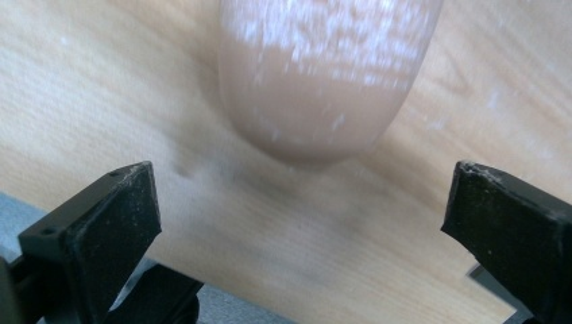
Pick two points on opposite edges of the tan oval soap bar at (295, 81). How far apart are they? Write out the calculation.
Physical size ≈ 5.4 cm
Edge pixels: (220, 81), (412, 81)
Apparent size = 412 − 220 = 192 px
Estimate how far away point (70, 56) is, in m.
0.095
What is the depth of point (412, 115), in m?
0.107
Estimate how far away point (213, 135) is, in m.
0.106
